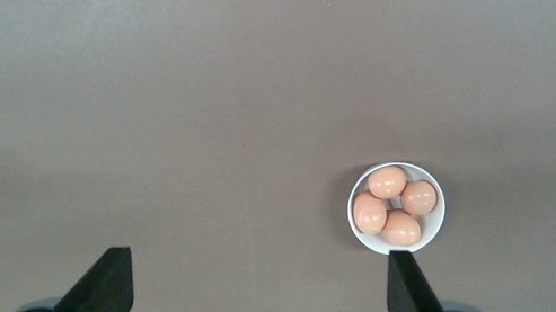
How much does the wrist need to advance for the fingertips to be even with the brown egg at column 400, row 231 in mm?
342 millimeters in the pointing direction.
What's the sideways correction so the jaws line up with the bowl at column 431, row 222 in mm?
Close to 188 millimeters to the right.
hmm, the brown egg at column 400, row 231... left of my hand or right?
Right, I think.
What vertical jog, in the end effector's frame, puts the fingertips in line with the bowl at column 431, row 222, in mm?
The up/down move of the end effector in its own frame that lines it up with the bowl at column 431, row 222 is 136 millimeters down.
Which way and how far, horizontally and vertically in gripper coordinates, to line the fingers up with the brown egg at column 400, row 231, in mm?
Move the gripper 144 millimeters to the right and 137 millimeters down.
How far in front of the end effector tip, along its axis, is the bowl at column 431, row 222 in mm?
365 millimeters along the approach axis.
